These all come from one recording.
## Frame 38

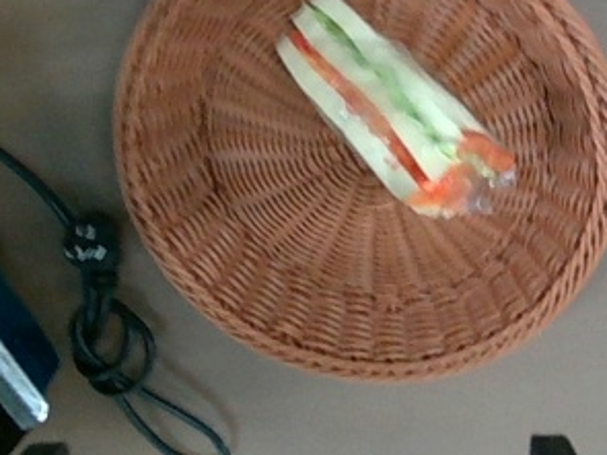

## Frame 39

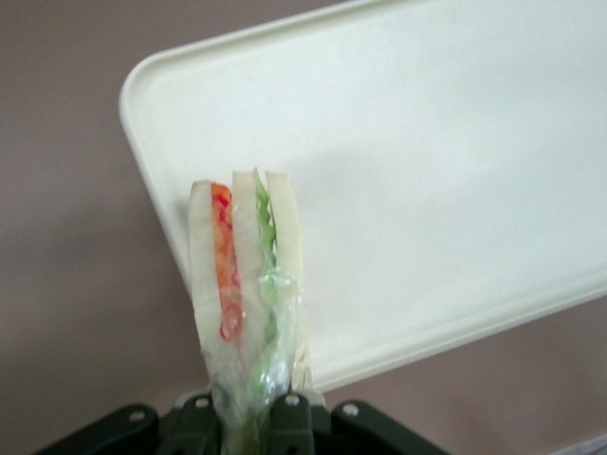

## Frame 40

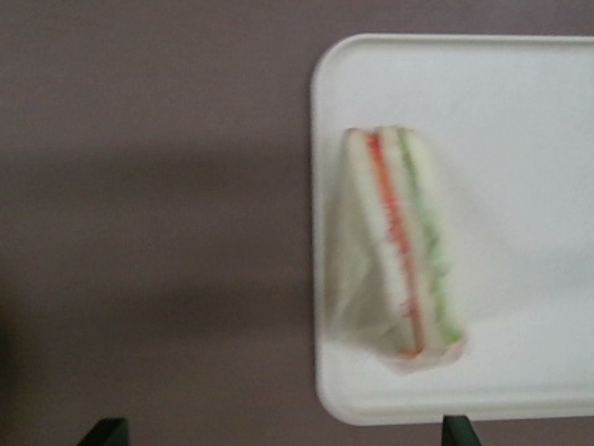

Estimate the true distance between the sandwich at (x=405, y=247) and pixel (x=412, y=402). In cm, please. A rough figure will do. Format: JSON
{"value_cm": 15}
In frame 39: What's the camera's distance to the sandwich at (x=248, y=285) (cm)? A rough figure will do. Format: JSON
{"value_cm": 14}
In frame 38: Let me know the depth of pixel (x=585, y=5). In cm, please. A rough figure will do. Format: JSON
{"value_cm": 43}
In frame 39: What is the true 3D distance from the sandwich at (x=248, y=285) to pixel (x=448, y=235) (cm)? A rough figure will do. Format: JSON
{"value_cm": 21}
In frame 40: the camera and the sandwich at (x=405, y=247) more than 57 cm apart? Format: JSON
{"value": false}
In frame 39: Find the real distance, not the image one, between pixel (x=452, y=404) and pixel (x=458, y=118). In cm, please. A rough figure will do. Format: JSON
{"value_cm": 25}
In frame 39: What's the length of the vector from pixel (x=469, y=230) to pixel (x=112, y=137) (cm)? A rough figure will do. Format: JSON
{"value_cm": 27}
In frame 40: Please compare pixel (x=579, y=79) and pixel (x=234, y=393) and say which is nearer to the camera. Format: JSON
{"value": "pixel (x=579, y=79)"}
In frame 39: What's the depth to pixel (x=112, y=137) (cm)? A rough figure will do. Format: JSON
{"value_cm": 24}
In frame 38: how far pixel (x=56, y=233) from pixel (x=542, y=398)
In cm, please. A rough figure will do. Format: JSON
{"value_cm": 36}
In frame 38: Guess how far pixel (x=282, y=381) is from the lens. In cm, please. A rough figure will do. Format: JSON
{"value_cm": 60}
